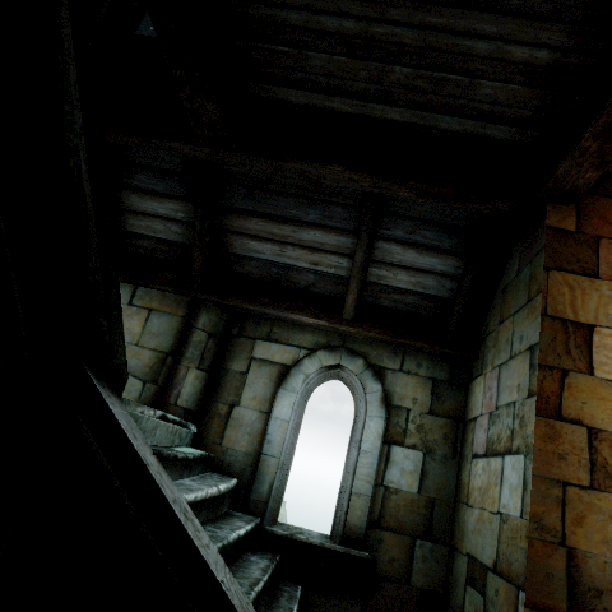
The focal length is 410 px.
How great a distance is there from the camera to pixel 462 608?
11.5 feet

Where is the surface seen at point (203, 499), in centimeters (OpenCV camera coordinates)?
(-83, 158, 331)

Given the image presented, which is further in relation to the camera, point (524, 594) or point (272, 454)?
point (272, 454)

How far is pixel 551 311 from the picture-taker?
3275 millimetres

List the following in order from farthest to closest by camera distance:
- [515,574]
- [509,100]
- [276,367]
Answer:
[276,367], [509,100], [515,574]

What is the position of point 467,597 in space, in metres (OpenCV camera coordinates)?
(1.43, 2.58, 3.46)

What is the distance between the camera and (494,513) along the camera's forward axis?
3306 mm

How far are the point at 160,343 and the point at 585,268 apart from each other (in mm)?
4496

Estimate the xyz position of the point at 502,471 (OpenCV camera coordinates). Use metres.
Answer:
(1.66, 1.40, 3.32)

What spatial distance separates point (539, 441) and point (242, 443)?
123 inches

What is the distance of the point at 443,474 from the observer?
4.48 metres

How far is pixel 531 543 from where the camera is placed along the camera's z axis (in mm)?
2672

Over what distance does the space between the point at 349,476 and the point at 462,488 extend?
121 centimetres

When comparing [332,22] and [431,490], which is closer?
[332,22]

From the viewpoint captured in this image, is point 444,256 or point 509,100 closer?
point 509,100

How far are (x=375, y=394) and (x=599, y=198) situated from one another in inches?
119

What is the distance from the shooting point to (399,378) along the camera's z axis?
16.1ft

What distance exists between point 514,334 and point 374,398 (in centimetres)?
178

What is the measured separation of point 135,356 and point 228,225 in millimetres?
1904

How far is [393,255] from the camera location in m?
4.60

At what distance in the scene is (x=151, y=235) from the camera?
5.16m

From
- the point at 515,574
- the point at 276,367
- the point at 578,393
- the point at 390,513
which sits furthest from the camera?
the point at 276,367

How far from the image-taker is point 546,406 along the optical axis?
9.85 ft
